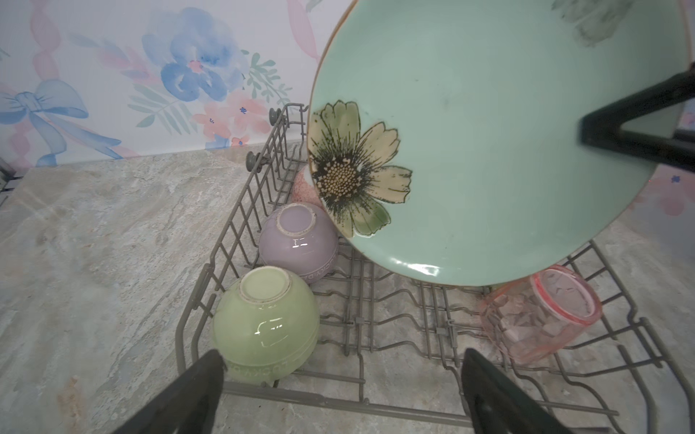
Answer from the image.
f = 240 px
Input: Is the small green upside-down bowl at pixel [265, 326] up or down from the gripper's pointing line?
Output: down
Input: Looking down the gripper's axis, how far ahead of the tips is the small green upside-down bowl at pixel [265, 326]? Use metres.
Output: 0.099 m
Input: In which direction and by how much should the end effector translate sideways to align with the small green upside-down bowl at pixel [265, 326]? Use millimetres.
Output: left 68 mm
